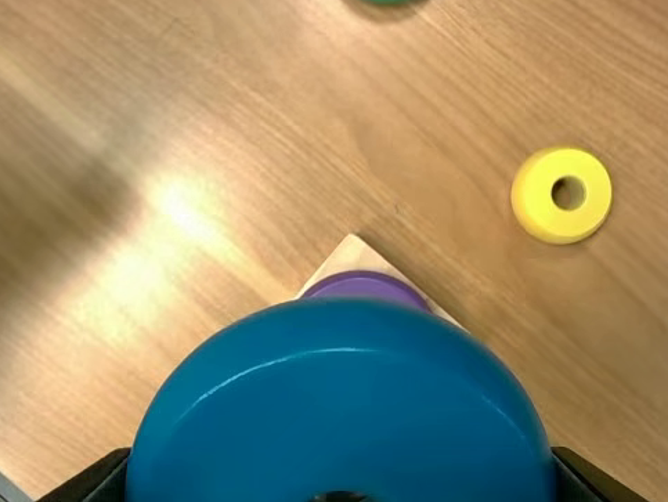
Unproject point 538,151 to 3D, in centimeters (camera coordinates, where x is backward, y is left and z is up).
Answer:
(-28.3, -10.7, 5.2)

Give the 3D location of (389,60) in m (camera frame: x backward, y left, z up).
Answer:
(-0.288, -0.029, 0.100)

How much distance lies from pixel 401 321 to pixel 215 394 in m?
0.028

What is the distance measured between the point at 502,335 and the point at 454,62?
0.480 feet

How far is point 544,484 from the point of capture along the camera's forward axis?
7.6 cm

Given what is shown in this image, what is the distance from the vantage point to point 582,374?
11.13 inches

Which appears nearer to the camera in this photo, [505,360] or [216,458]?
[216,458]

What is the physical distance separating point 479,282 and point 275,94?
0.147 meters

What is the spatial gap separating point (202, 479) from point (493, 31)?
0.906ft

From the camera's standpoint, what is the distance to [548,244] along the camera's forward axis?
0.931 ft

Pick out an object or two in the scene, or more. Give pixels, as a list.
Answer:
- purple ring (365, 285)
- dark blue ring (322, 365)

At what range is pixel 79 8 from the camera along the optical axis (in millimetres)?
296

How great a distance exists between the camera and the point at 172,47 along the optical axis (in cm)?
29.3

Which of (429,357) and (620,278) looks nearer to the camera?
(429,357)

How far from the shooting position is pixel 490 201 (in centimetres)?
28.5

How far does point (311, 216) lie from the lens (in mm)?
289

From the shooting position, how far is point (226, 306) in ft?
0.956

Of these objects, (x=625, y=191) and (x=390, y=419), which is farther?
(x=625, y=191)
